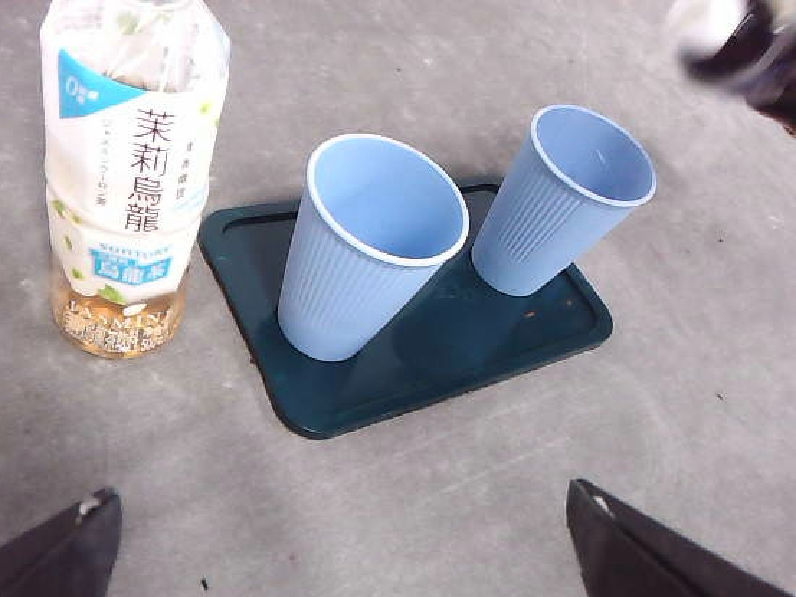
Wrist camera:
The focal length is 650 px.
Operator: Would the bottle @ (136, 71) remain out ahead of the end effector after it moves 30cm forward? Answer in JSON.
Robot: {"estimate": false}
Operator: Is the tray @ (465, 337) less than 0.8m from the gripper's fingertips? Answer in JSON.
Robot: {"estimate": true}
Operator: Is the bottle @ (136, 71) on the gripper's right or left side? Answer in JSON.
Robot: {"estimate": "left"}
